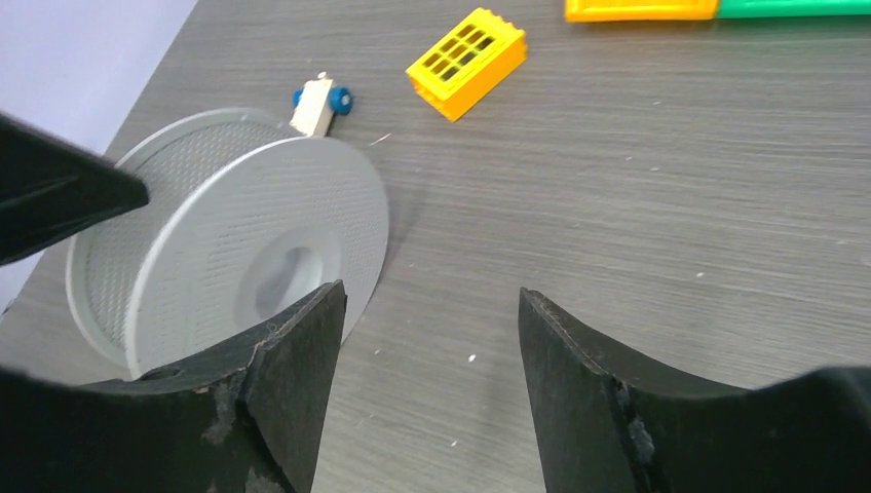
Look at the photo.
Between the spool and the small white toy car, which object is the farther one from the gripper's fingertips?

The small white toy car.

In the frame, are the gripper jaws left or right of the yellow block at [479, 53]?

Left.

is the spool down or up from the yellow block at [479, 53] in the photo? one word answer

Down.

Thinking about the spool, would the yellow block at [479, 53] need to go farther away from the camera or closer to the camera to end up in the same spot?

Closer.

